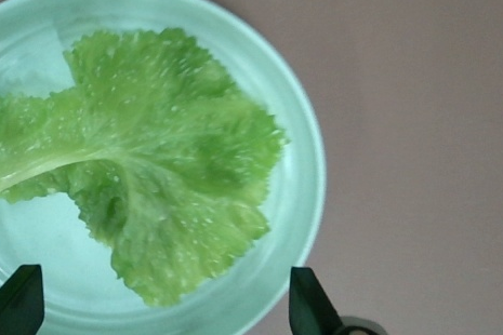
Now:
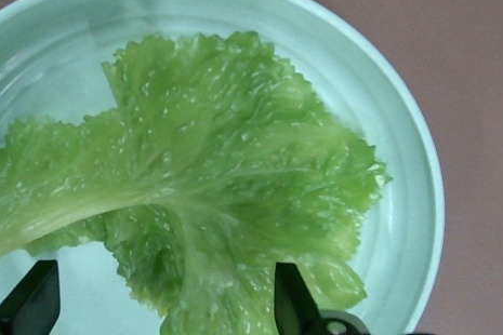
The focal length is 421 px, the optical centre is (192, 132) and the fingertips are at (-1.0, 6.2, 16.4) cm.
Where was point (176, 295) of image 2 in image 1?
[122, 229]
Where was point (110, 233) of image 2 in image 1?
[71, 183]
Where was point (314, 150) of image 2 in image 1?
[226, 118]
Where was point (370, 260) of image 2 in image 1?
[277, 205]
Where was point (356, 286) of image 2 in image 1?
[261, 223]
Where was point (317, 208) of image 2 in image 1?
[234, 165]
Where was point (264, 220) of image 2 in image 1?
[192, 173]
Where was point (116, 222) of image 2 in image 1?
[75, 174]
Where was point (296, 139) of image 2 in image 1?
[214, 110]
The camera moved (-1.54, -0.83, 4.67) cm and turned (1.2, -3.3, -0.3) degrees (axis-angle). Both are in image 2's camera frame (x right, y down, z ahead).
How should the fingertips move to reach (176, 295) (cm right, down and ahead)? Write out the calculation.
Match in image 1: (122, 229)
Lens distortion: small
Without the rotation = (122, 229) rotated by (-1.2, 3.3, 0.3) degrees = (146, 237)
Disparity in y = 237 - 295 = -58 px
Pixels from centre = 237 - 132 = 105 px
Depth = (focal length * move down - pixels from centre * move ahead) / disparity = (421 * (-0.83) - 105 * 4.67) / (-58) = (-349.43 - 490.35) / (-58) = -839.78 / (-58) = 14.5 cm
Right of the camera = (x - centre x) * depth / focal length = (176 - 192) * 14.5 / 421 = -0.6 cm
Down from the camera = (y - centre y) * depth / focal length = (295 - 132) * 14.5 / 421 = 5.6 cm
Offset = (right, down, depth) - fingertips = (-0.6, 5.6, 14.5) - (-1.0, 6.2, 16.4) = (0.4, -0.6, -1.9) cm
Between the fingers? yes
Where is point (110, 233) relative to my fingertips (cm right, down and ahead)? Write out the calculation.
Match in image 1: (71, 183)
Lens distortion: small
Without the rotation = (71, 183) rotated by (-1.2, 3.3, 0.3) degrees = (96, 191)
Disparity in y = 191 - 233 = -42 px
Pixels from centre = 191 - 132 = 59 px
Depth = (focal length * move down - pixels from centre * move ahead) / disparity = (421 * (-0.83) - 59 * 4.67) / (-42) = (-349.43 - 275.53) / (-42) = -624.96 / (-42) = 14.9 cm
Right of the camera = (x - centre x) * depth / focal length = (110 - 192) * 14.9 / 421 = -2.9 cm
Down from the camera = (y - centre y) * depth / focal length = (233 - 132) * 14.9 / 421 = 3.6 cm
Offset = (right, down, depth) - fingertips = (-2.9, 3.6, 14.9) - (-1.0, 6.2, 16.4) = (-1.9, -2.6, -1.5) cm
Between the fingers? no
